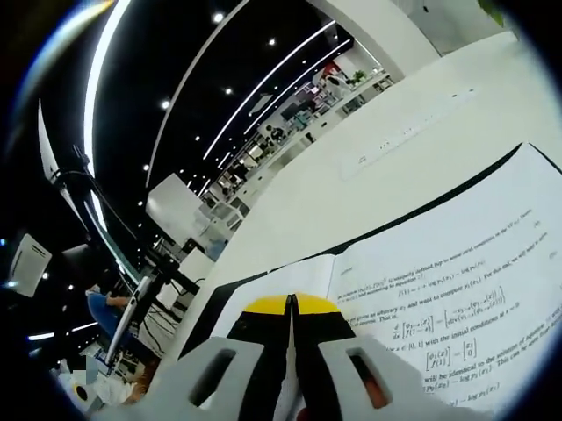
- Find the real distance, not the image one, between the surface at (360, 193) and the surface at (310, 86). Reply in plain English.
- My estimate is 506.8 centimetres.
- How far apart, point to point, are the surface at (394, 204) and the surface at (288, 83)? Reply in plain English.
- roughly 657.8 centimetres
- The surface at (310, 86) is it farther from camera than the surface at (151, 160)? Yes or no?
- Yes.
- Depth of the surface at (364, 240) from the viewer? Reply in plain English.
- 13.6 centimetres, roughly.
